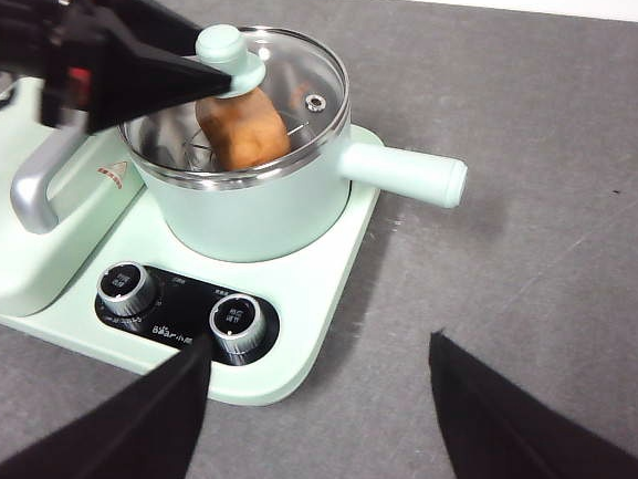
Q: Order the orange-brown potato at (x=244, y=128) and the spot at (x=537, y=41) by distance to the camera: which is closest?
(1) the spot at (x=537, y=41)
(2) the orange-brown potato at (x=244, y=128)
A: 2
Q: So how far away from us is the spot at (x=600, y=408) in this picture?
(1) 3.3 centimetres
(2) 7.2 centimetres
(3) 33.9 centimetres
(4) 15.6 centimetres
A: 3
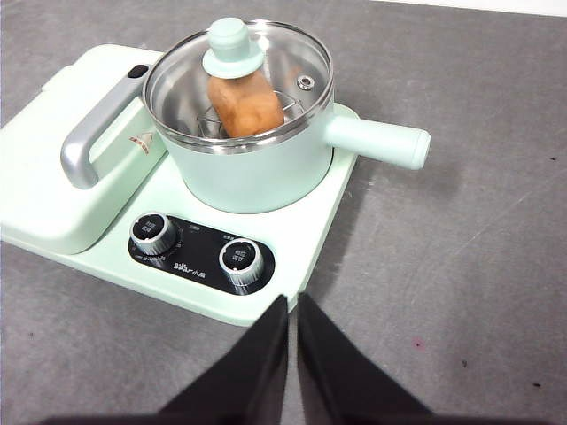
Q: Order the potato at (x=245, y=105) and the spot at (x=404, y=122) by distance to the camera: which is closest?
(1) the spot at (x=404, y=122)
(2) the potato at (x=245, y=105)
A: 2
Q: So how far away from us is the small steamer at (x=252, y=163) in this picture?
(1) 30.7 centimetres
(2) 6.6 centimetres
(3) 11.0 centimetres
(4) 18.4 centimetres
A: 1
